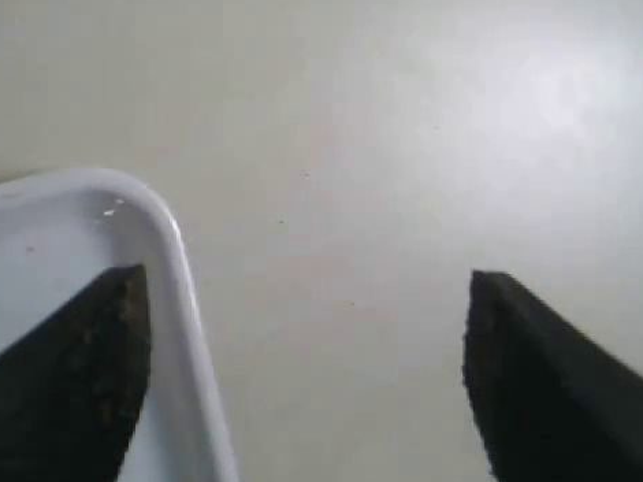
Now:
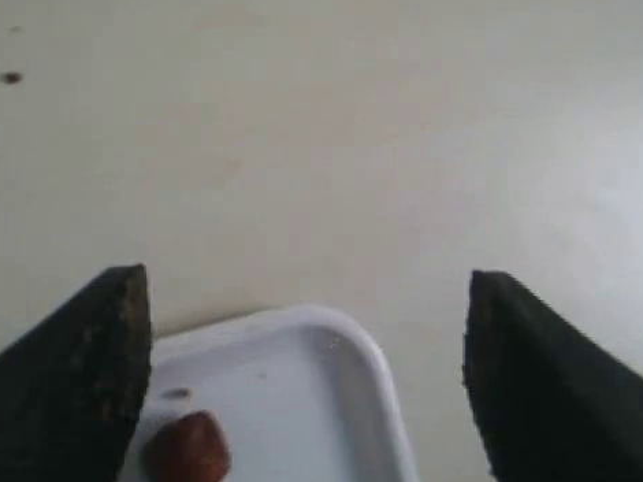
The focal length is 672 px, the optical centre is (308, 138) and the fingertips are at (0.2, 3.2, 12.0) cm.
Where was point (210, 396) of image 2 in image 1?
out of view
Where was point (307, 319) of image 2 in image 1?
[82, 184]
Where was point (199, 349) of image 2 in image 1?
out of view
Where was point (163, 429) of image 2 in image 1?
out of view
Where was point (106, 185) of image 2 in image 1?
out of view
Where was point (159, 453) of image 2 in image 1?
out of view
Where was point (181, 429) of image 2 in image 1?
out of view
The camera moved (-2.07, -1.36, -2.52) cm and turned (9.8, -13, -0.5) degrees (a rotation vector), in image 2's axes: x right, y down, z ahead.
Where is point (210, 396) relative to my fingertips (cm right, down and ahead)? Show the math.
In image 1: out of view, so can't triangulate
Depth by eye ≈ 21.7 cm
Right of the camera = (x - centre x) · depth / focal length = (210 - 308) · 21.7 / 672 = -3.2 cm
Down from the camera = (y - centre y) · depth / focal length = (396 - 138) · 21.7 / 672 = 8.3 cm
Offset = (right, down, depth) - fingertips = (-3.2, 8.3, 21.7) - (0.2, 3.2, 12.0) = (-3.4, 5.1, 9.7) cm
Would closing now pinch that exact spot? no
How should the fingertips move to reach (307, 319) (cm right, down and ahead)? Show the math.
In image 1: (82, 184)
Lens distortion: small
Without the rotation = (82, 184) rotated by (-9.8, 13, 0.5) degrees = (238, 296)
Parallax in x = 238 - 307 = -69 px
Pixels from centre = 238 - 308 = -70 px
Depth = (focal length · move right - pixels from centre · move ahead) / parallax = (672 · (-2.07) - (-70) · (-2.52)) / (-69) = (-1391.04 - 176.4) / (-69) = -1567.44 / (-69) = 22.7 cm
Right of the camera = (x - centre x) · depth / focal length = (307 - 308) · 22.7 / 672 = 0.0 cm
Down from the camera = (y - centre y) · depth / focal length = (319 - 138) · 22.7 / 672 = 6.1 cm
Offset = (right, down, depth) - fingertips = (0.0, 6.1, 22.7) - (0.2, 3.2, 12.0) = (-0.2, 2.9, 10.7) cm
Would closing now pinch that exact spot? no
